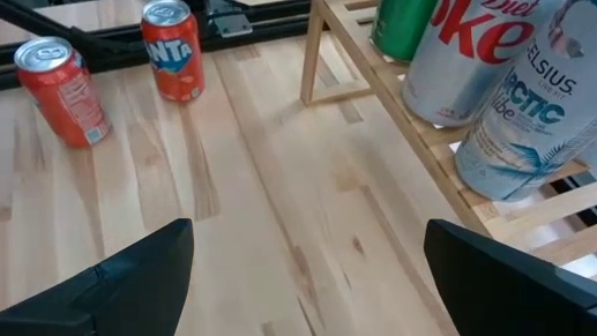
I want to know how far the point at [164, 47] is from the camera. 17.0 in
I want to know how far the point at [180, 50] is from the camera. 17.3 in
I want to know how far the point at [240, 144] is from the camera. 18.8 in
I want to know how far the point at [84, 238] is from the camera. 15.2 in
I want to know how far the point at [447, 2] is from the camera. 9.2 in
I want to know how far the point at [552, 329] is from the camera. 2.6 in
